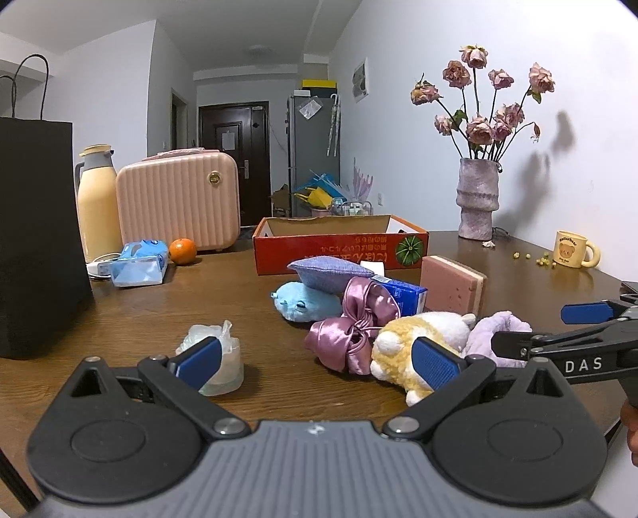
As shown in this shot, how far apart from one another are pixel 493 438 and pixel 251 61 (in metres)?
4.93

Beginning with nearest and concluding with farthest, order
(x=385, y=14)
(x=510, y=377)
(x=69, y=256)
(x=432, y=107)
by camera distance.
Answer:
1. (x=510, y=377)
2. (x=69, y=256)
3. (x=432, y=107)
4. (x=385, y=14)

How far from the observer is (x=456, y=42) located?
0.94 meters

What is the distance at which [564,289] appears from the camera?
433 mm

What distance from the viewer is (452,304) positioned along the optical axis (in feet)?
1.14

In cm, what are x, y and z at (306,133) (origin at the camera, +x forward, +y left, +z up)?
(305.0, 11.5, 145.2)

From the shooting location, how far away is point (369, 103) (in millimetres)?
2125

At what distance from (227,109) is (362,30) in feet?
9.91

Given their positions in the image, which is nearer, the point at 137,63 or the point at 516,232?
the point at 516,232

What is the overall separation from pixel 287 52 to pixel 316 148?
6.006ft

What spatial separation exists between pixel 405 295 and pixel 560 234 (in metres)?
0.58

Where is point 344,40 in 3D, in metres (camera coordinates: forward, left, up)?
(2.496, -0.291, 2.392)

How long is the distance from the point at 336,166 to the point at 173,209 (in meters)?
2.83

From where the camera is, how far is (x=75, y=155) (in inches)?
84.75

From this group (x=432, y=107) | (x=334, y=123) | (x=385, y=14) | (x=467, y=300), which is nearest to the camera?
(x=467, y=300)

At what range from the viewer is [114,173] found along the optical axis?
0.62 m

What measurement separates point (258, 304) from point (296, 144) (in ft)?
9.78

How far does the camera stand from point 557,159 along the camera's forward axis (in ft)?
2.06

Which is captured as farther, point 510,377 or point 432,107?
point 432,107

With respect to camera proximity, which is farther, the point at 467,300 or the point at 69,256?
the point at 69,256

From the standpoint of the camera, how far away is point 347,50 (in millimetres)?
2459

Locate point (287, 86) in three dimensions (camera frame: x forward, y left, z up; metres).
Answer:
(4.317, 0.494, 2.993)

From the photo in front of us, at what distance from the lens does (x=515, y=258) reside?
617mm
